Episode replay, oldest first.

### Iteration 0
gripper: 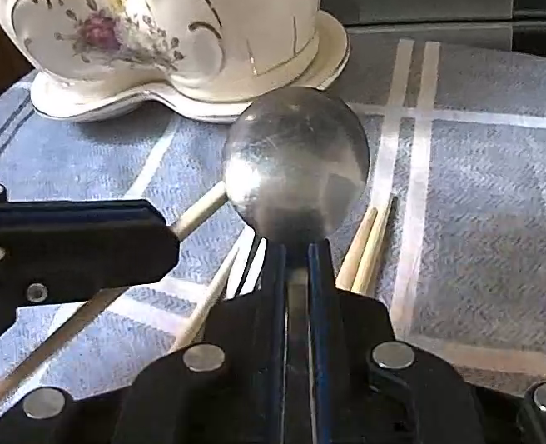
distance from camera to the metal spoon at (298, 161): 5.3 in
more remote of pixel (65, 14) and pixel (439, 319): pixel (65, 14)
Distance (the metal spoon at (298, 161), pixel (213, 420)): 3.0 in
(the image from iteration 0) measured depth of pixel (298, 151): 5.4 in

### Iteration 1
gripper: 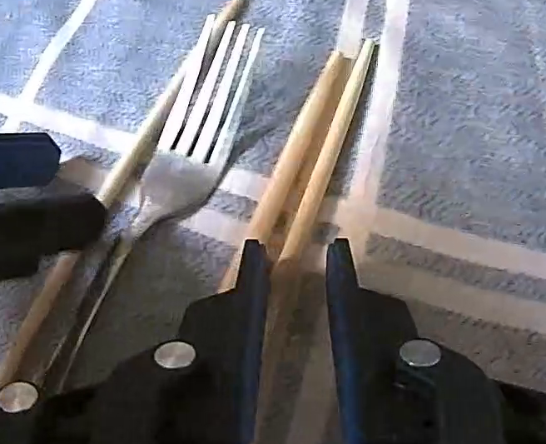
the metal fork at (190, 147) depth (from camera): 6.1 in
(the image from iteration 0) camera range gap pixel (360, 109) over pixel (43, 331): 1.9 in
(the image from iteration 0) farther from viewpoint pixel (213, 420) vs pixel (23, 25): pixel (23, 25)
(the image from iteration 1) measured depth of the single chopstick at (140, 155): 6.1 in
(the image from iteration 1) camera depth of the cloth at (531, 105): 5.7 in
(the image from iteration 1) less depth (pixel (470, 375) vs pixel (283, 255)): pixel (470, 375)
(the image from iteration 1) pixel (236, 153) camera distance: 6.0 in
